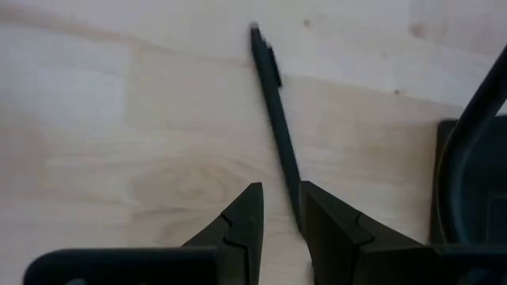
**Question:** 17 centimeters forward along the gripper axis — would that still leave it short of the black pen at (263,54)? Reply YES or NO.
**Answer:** NO

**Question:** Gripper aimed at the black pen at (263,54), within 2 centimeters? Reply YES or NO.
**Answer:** NO

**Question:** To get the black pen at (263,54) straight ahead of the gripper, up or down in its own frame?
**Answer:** up

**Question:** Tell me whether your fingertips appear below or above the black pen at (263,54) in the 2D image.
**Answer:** below

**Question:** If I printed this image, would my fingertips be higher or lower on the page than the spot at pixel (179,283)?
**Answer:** higher

